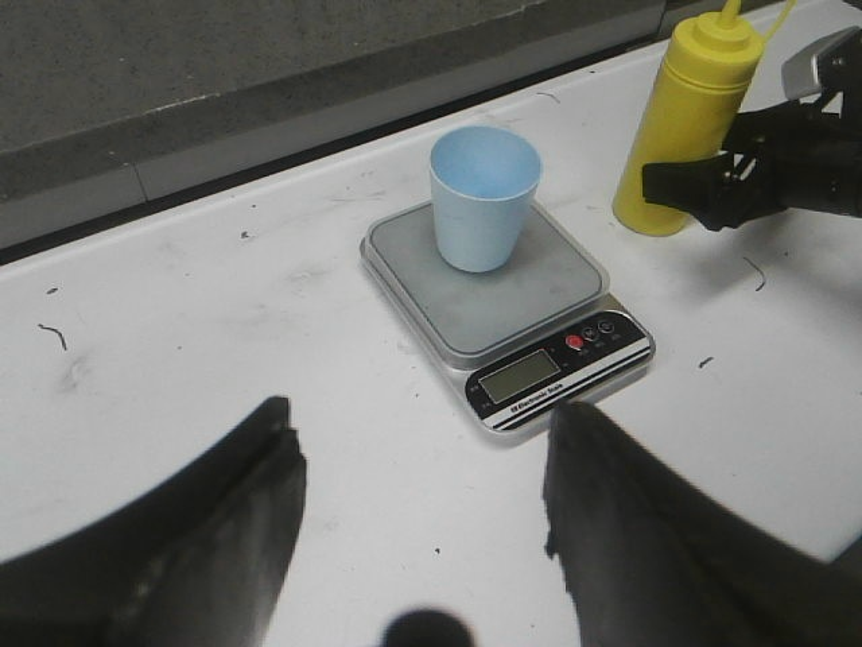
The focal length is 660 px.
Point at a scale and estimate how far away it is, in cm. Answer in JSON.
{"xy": [525, 336], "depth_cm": 45.0}
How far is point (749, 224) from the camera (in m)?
0.580
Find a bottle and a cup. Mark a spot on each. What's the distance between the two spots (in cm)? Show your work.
Bottle: at (714, 53), depth ≈ 44.4 cm
Cup: at (486, 169), depth ≈ 46.8 cm
Gap in the image plane ≈ 16.6 cm
Depth gap = 46.8 − 44.4 = 2.4 cm
Distance = √(gap in the image plane² + depth gap²) = √(16.6² + 2.4²) = 16.8 cm
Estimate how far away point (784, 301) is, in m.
0.524
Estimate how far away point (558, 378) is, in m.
0.444
